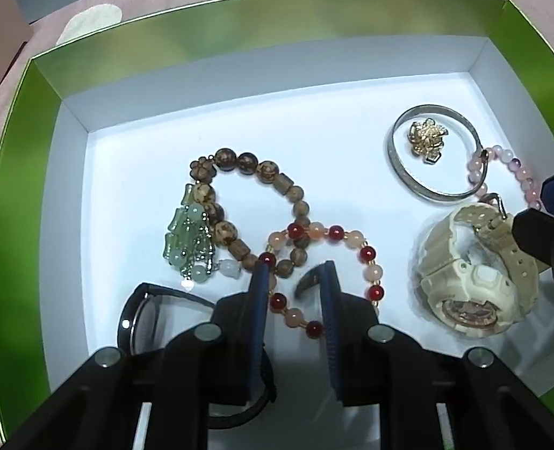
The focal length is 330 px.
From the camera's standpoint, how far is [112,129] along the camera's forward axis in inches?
7.25

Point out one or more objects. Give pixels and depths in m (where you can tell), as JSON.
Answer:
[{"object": "silver bangle", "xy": [431, 152]}, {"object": "green box", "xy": [23, 146], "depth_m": 0.117}, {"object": "green jade pendant", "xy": [184, 240], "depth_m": 0.153}, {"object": "pink bead bracelet", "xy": [507, 167]}, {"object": "brown bead bracelet", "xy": [238, 195]}, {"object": "cream watch", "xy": [469, 275], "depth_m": 0.116}]

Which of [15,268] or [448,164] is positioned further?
[448,164]

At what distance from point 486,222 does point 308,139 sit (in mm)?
109

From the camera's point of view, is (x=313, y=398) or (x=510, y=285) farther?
(x=313, y=398)

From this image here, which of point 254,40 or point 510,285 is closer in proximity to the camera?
point 510,285

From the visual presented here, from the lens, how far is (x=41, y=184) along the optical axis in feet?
0.428

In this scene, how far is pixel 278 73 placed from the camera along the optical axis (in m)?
0.174

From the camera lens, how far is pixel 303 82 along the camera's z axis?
0.605 feet

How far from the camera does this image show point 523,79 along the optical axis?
14.4 centimetres

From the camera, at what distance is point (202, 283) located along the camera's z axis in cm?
15.6

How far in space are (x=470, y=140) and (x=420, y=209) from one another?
0.064 meters

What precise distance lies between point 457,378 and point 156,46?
0.584 feet

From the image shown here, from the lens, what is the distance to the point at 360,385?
0.071 meters

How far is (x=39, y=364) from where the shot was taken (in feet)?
0.338

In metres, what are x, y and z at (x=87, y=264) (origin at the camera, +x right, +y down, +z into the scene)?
(-0.103, 0.024, 0.159)

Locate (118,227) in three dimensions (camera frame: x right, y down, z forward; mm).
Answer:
(-86, 3, 166)
